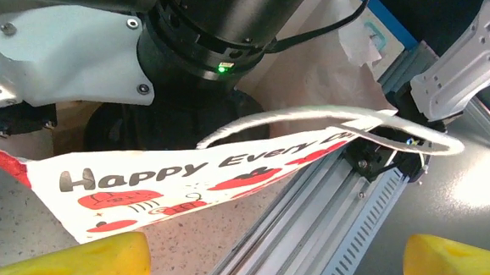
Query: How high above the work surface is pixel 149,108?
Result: 24.7 centimeters
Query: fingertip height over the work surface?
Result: 32.0 centimeters
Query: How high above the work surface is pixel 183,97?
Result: 25.7 centimeters
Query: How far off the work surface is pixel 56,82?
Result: 25.7 centimeters
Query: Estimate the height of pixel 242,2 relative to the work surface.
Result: 32.3 centimeters
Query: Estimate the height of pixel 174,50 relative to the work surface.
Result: 28.5 centimeters
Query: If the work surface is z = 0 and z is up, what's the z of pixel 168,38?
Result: 28.6 centimeters
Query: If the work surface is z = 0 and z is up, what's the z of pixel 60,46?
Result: 25.9 centimeters
